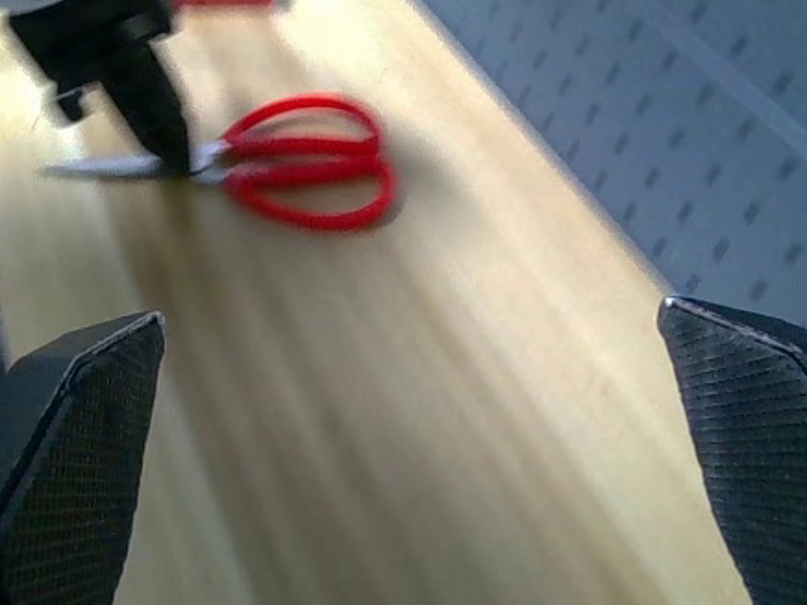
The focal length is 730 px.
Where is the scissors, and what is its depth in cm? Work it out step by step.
Location: (252, 161)
Edges: (193, 162), (387, 162)
Span in pixels = 387 − 193 = 194 px
Physical span ≈ 9.7 cm
Distance = focal length × physical span / span in pixels = 730 × 9.7 / 194 = 36.5 cm
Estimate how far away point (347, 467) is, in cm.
27.0
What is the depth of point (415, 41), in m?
0.44
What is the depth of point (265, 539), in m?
0.25
